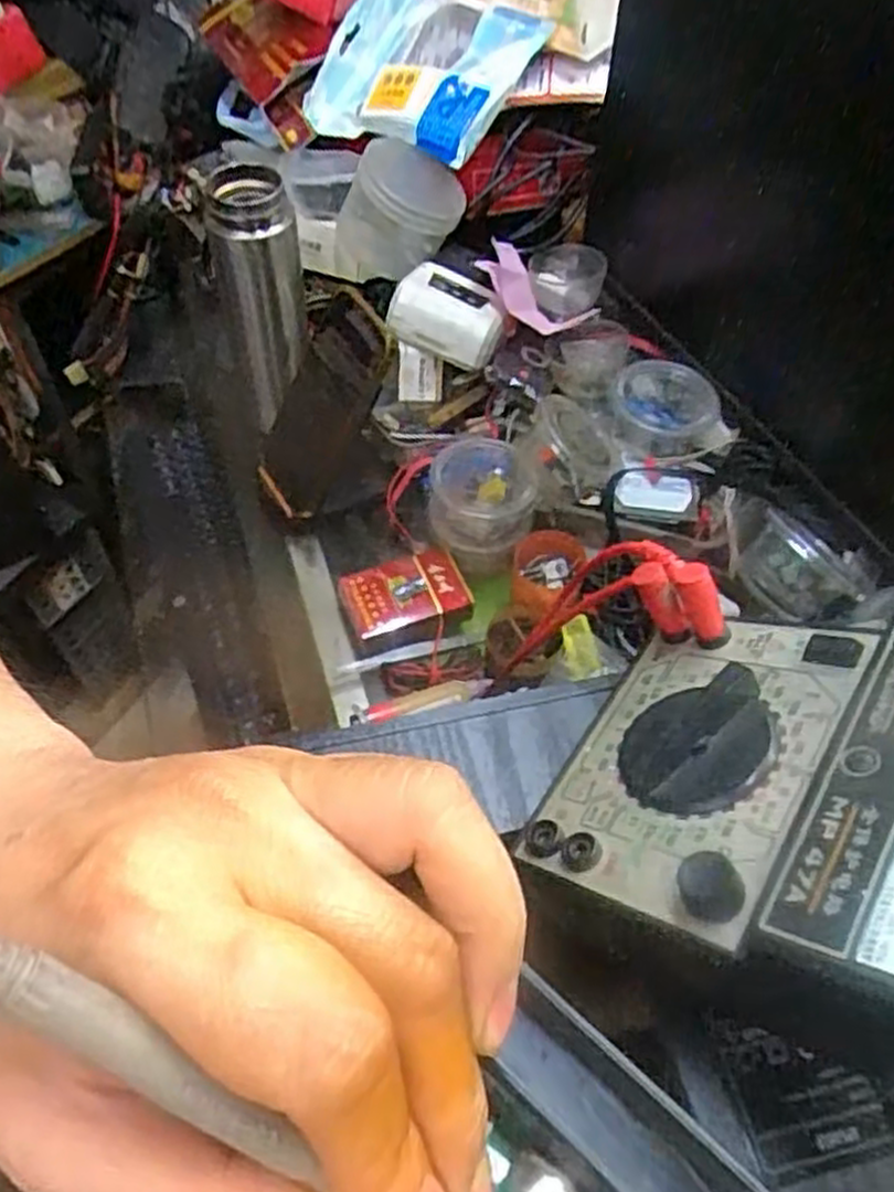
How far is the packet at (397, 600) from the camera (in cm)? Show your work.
Endpoints: (345, 612), (461, 574)
Actual size ~ 8.8 cm
Size in the image = sqrt((461 - 345)**2 + (612 - 574)**2) = 122 px
Focal length ~ 860 px
Distance from the camera = focal length * actual size / size in the image = 860 * 8.8 / 122 = 62.0 cm
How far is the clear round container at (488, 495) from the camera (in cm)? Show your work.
Endpoints: (481, 435), (481, 554)
Actual size ~ 8.7 cm
Size in the image = 554 - 435 = 119 px
Distance from the camera = focal length * actual size / size in the image = 860 * 8.7 / 119 = 62.9 cm
